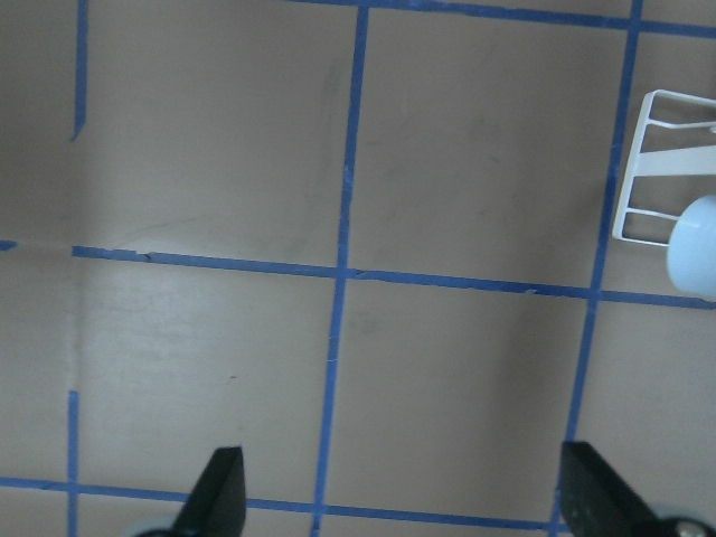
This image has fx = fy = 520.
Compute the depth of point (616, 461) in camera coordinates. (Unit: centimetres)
Roughly 51 centimetres
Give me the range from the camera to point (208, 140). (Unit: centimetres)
Roughly 47 centimetres
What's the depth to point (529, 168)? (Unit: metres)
Roughly 0.47 metres
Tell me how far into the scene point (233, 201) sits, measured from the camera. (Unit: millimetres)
Roughly 475 millimetres
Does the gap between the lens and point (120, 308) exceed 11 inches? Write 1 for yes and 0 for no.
1
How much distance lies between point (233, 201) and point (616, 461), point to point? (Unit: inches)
Roughly 18 inches
